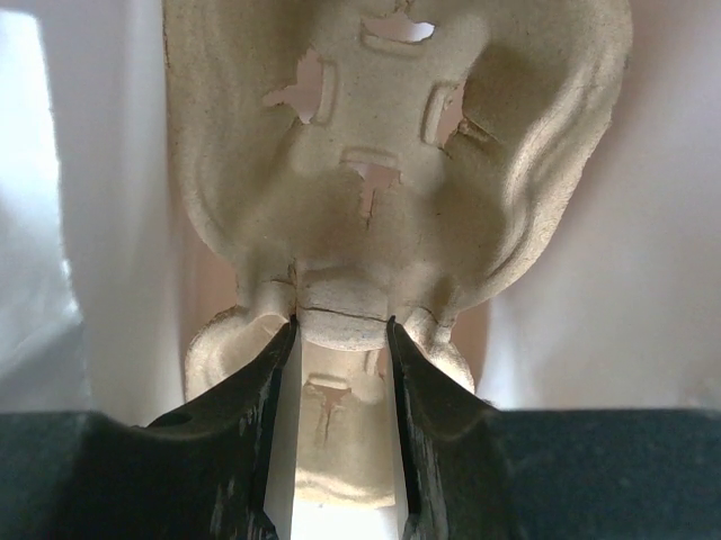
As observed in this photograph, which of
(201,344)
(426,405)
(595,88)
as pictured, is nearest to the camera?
(426,405)

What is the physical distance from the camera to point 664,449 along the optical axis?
0.103 feet

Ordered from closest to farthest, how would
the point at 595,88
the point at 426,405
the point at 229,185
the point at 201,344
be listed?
1. the point at 426,405
2. the point at 595,88
3. the point at 229,185
4. the point at 201,344

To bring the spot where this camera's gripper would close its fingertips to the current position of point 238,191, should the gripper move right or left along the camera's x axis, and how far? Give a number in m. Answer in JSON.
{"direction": "left", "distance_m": 0.030}

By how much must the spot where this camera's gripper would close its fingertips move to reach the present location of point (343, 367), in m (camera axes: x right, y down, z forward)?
(-0.001, 0.014, 0.010)

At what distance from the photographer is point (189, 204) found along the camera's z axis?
0.120 metres

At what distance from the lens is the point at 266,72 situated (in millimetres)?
117

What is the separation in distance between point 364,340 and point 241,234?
5.1 cm

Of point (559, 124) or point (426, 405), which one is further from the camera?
point (559, 124)

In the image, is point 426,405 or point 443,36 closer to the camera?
point 426,405

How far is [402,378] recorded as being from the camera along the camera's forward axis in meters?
0.096

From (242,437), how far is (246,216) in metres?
0.081

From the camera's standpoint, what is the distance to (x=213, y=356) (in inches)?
5.92

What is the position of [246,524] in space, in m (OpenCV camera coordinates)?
(-0.019, 0.041, 0.071)

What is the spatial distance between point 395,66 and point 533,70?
0.038 meters

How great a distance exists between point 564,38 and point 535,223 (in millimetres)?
45

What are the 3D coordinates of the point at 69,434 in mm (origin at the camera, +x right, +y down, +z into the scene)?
(-22, 12, 33)

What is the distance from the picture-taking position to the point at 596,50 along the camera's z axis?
0.319 ft

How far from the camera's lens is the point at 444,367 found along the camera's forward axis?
0.482 feet

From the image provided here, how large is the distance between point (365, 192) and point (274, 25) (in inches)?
2.08

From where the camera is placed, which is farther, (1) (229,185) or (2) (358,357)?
(2) (358,357)

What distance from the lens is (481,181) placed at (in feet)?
0.414

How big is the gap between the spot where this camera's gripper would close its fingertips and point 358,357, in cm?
1.3

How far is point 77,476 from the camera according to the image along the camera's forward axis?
3.4 centimetres

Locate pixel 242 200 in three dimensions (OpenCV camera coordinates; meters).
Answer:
(-0.036, -0.021, 0.131)

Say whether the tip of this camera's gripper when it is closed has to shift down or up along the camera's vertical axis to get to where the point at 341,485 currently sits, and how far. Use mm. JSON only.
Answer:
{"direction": "down", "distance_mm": 59}

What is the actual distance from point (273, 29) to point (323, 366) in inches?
4.20
